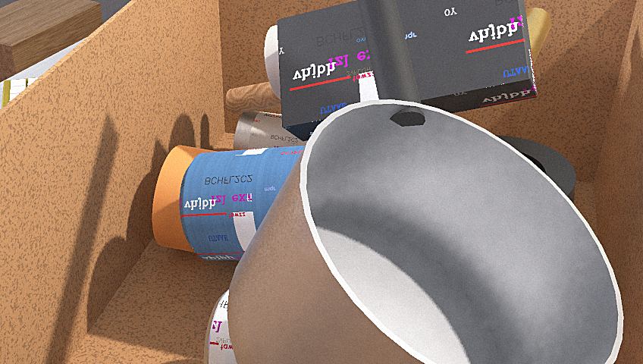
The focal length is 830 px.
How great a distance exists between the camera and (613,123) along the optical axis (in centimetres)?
77.3

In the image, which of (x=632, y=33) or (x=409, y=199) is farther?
(x=632, y=33)

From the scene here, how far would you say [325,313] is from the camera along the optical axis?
13.27 inches

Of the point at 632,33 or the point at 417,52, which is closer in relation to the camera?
the point at 417,52

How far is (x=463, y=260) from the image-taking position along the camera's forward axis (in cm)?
49.0

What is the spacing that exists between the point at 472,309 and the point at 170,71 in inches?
14.76

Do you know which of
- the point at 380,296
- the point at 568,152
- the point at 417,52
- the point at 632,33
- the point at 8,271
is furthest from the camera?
the point at 568,152

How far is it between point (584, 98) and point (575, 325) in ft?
1.398

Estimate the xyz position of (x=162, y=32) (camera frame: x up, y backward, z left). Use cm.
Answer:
(12.6, -70.7, 13.4)

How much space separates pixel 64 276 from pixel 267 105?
0.275 metres

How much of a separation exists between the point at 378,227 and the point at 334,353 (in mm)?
166

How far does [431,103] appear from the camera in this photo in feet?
1.940

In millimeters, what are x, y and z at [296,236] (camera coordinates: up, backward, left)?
(-23, -349, 10)

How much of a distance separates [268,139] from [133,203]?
15.8 centimetres

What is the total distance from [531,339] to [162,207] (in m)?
0.335

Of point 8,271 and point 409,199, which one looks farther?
point 8,271

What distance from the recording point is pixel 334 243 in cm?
47.4

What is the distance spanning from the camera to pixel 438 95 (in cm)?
58.0

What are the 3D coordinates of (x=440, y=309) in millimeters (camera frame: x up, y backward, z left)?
(-72, -476, -68)

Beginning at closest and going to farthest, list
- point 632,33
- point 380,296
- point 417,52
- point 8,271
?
point 380,296 < point 8,271 < point 417,52 < point 632,33

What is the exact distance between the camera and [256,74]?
868 millimetres

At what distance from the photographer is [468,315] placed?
48.3 cm

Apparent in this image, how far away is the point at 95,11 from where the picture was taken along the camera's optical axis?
7.485 ft
